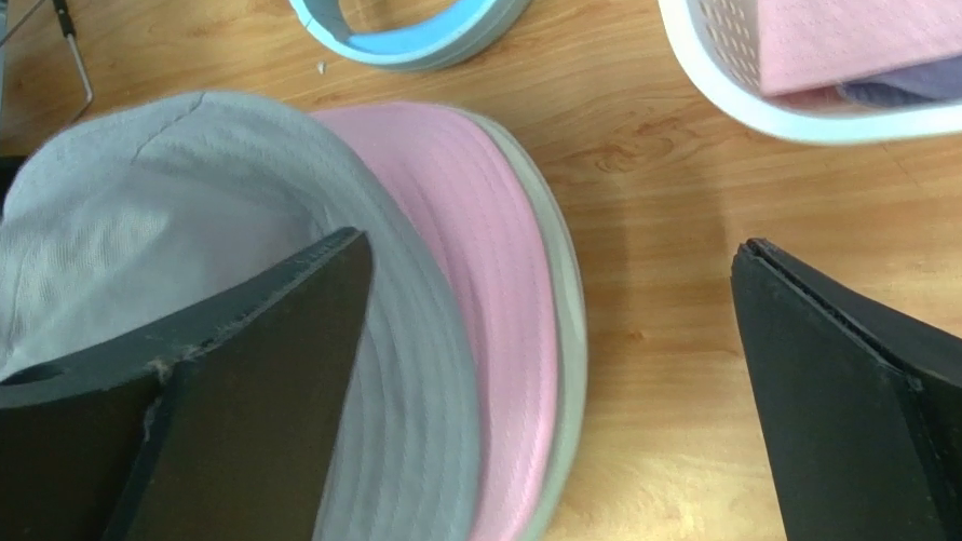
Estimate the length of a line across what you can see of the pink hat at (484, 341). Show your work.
Actual size: about 15.6 cm
Edge pixels: (403, 102), (538, 500)
Apparent size = sqrt((538 - 403)^2 + (500 - 102)^2) = 420 px
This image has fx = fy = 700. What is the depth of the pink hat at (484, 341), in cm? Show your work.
Distance from the camera = focal length * actual size / apparent size = 700 * 15.6 / 420 = 26.0 cm
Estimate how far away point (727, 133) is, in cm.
37.0
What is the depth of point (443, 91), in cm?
46.2
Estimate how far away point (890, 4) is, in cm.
27.8
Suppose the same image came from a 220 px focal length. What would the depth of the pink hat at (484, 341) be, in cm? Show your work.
Distance from the camera = focal length * actual size / apparent size = 220 * 15.6 / 420 = 8.2 cm
